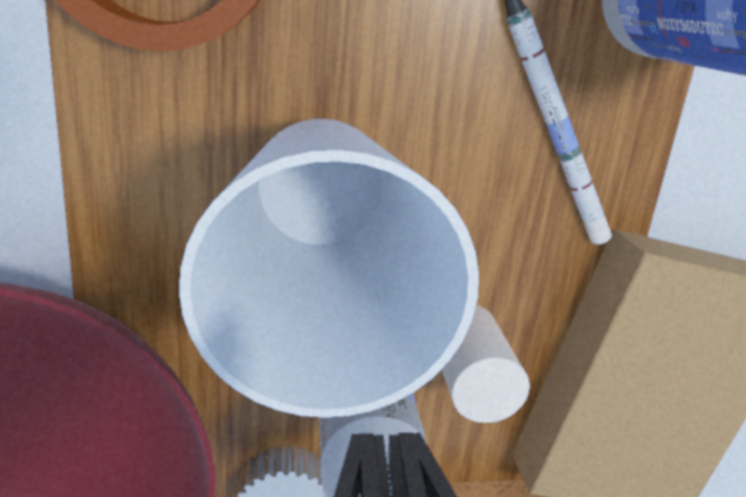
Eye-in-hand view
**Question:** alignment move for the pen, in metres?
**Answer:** Right by 0.089 m, up by 0.030 m

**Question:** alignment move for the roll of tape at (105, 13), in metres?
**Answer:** Left by 0.097 m, up by 0.073 m

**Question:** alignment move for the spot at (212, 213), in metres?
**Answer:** Left by 0.044 m, up by 0.024 m

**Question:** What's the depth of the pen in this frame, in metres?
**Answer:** 0.271 m

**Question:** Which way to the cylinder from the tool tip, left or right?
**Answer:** Right

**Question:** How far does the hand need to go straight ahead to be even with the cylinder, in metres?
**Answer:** 0.130 m

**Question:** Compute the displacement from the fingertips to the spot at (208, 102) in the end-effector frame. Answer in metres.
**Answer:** Left by 0.065 m, up by 0.034 m, forward by 0.177 m

